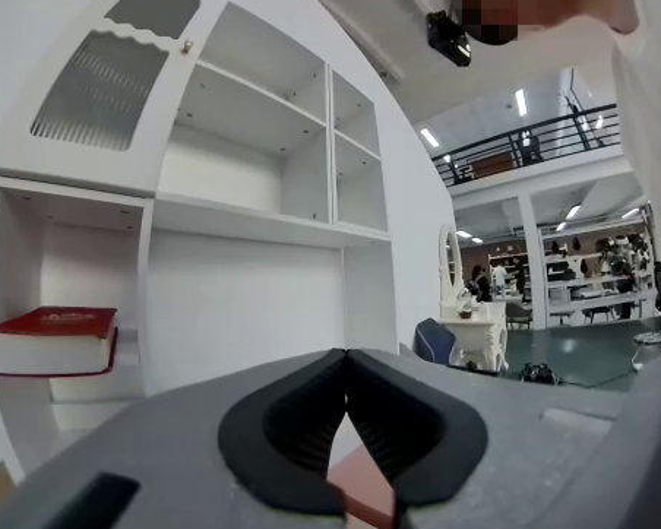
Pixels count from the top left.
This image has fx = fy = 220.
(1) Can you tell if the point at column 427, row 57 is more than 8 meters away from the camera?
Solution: no
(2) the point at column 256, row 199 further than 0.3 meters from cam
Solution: yes
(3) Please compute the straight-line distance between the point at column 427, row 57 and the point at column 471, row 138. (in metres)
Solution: 2.2
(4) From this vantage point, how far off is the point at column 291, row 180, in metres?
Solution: 0.7
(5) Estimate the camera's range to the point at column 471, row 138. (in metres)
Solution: 4.0
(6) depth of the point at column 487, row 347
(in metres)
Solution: 1.3
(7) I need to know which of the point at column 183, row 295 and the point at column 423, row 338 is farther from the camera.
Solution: point at column 423, row 338
